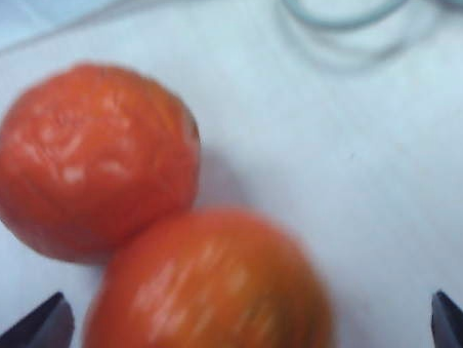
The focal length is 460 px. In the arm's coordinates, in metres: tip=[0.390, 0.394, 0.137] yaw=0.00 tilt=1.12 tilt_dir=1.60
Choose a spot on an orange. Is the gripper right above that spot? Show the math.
Orange: at (93, 158)
Where the gripper would land: (267, 324)
Error right in the image ≈ -0.058 m
Error up in the image ≈ 0.047 m
Image right, in the arm's axes = (cos(yaw), sin(yaw)) = (cos(0.00), sin(0.00)) = (1.000, 0.000)
Image up, in the arm's axes = (-sin(yaw), cos(yaw)) = (0.000, 1.000)
Move = error right × image right + error up × image up = -0.058 × (1.000, 0.000) + 0.047 × (0.000, 1.000) = (-0.058, 0.047) m
New position = tip + move = (0.390, 0.394) + (-0.058, 0.047) = (0.332, 0.441) m
Length of the move = √((-0.058)² + 0.047²) = 0.075 m
Lined up (within 0.02 m)? 0.075 ≥ 0.02, so no
